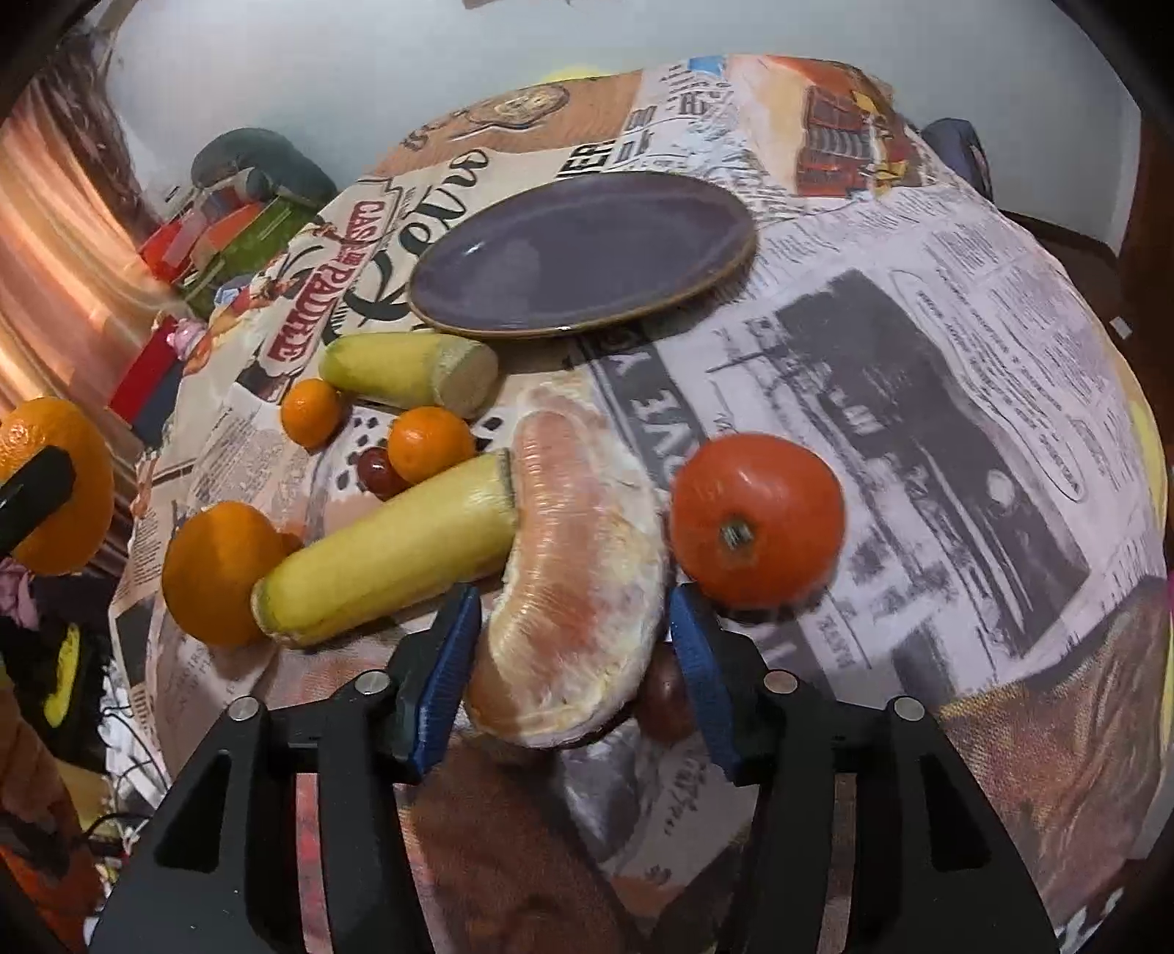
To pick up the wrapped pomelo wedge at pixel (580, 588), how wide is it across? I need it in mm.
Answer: 42 mm
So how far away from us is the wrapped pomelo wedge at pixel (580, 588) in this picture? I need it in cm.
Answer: 11.1 cm
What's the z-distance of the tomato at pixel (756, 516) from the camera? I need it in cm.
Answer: 9.9 cm
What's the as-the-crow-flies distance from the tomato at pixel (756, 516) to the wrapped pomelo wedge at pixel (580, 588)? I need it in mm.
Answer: 46 mm
